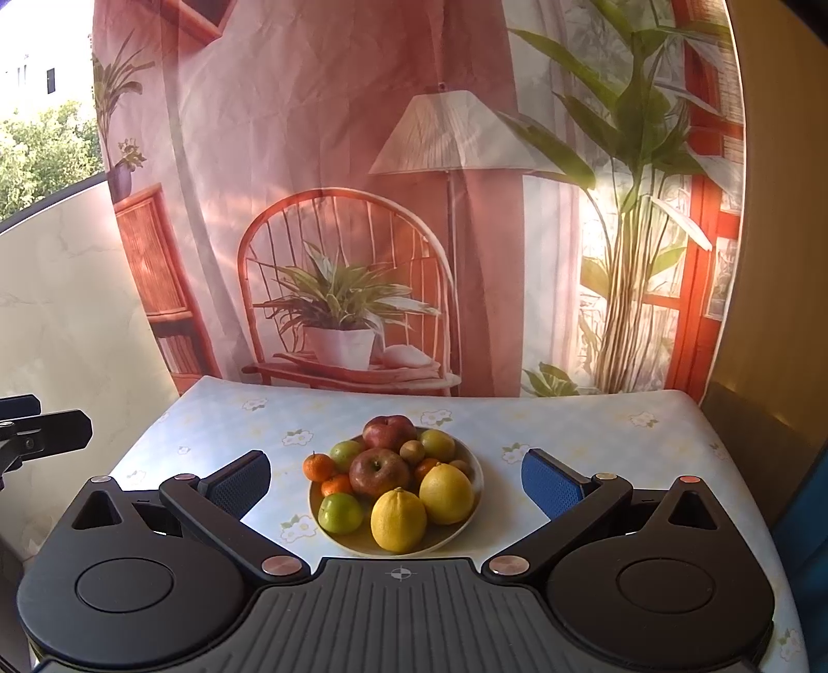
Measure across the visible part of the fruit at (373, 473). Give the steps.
Physical span ≈ 6.3 cm
Opposite edges: (350, 482), (404, 462)
Apparent span = √((404 − 350)² + (482 − 462)²) = 58 px
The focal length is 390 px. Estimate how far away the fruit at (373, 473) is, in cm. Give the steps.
Distance = focal length × physical span / apparent span = 390 × 6.3 / 58 = 42.4 cm
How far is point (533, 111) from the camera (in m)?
0.435
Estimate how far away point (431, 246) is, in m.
0.581
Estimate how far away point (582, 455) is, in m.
0.439
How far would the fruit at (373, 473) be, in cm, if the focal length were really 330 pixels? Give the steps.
Distance = focal length × physical span / apparent span = 330 × 6.3 / 58 = 35.8 cm
